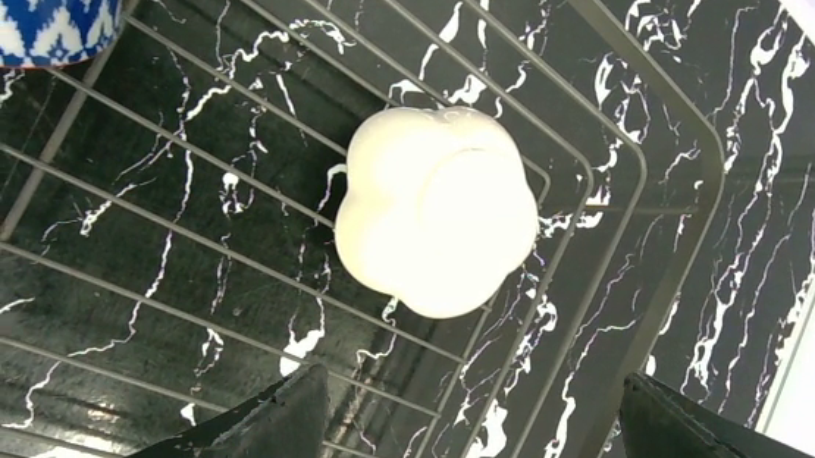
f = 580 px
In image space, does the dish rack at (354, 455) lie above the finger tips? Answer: no
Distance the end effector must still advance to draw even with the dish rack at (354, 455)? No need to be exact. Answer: 5 centimetres
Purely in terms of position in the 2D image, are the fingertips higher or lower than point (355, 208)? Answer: lower
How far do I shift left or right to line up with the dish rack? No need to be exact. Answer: 6 centimetres to the left
